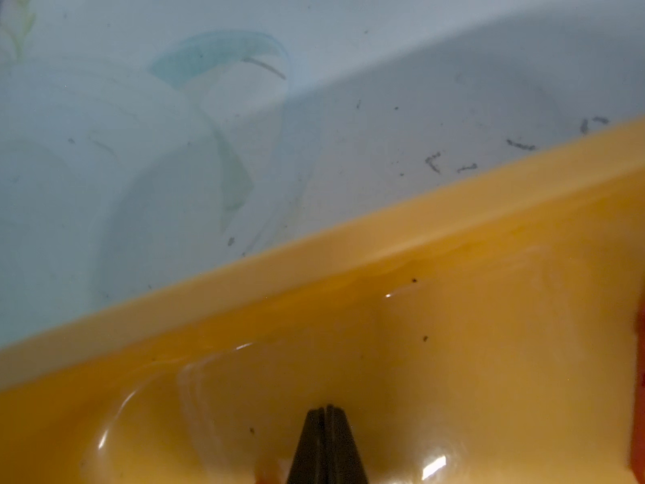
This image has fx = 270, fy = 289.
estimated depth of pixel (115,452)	4 in
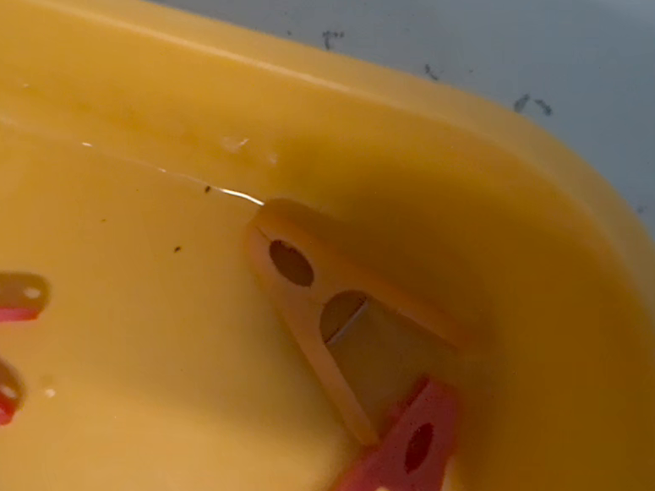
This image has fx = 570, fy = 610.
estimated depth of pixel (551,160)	4 in
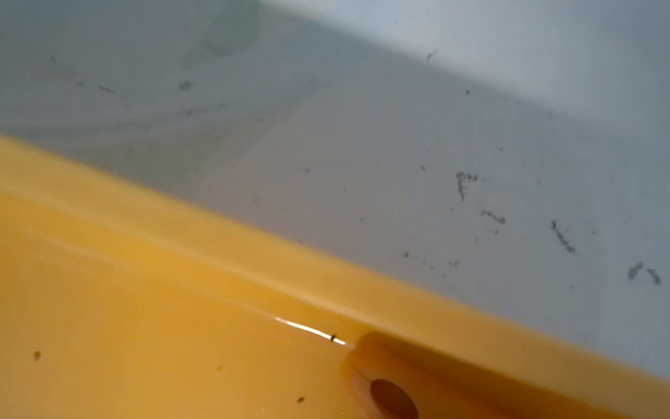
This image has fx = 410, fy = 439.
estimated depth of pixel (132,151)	5 in
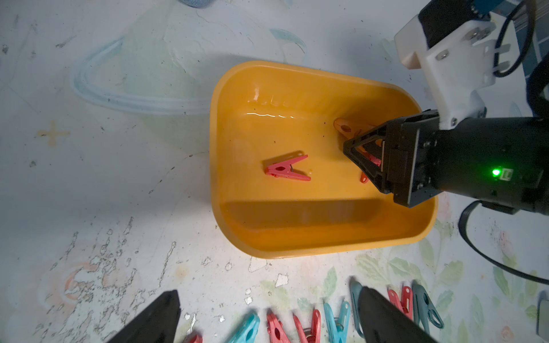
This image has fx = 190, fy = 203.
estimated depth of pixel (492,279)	13 in
